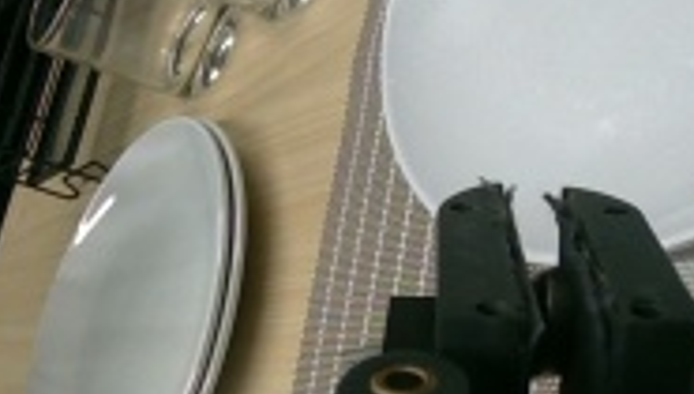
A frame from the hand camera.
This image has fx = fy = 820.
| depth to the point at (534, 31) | 244 mm |
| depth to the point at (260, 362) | 322 mm |
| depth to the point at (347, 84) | 337 mm |
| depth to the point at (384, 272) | 276 mm |
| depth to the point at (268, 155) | 374 mm |
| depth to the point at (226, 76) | 441 mm |
